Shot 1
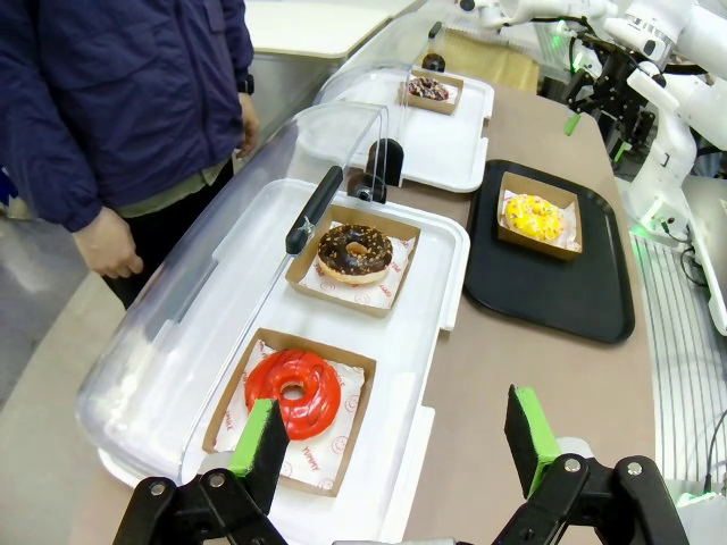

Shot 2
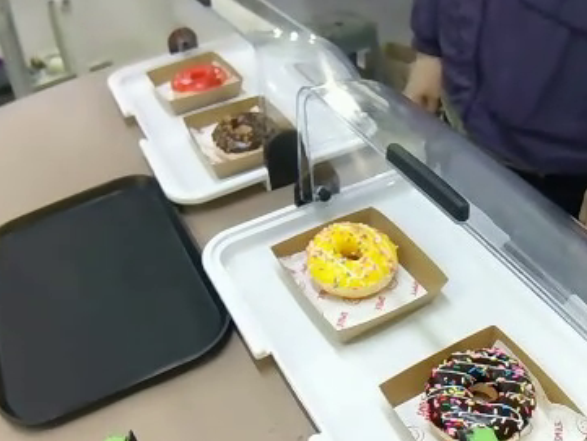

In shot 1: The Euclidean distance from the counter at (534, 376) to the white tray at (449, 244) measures 8.3 in.
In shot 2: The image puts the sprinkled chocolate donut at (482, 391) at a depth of 17.5 in.
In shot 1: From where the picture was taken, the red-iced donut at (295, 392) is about 15.4 in away.
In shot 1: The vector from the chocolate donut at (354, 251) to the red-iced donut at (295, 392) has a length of 7.7 in.
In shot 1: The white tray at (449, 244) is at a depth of 21.8 in.
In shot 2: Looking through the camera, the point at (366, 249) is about 23.3 in away.
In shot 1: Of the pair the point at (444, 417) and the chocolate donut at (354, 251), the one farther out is the chocolate donut at (354, 251).
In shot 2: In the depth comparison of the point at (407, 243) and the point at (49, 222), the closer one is the point at (407, 243).
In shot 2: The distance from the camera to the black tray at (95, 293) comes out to 24.8 in.
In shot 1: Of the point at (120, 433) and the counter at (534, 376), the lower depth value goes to the point at (120, 433).
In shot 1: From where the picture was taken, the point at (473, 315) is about 19.5 in away.
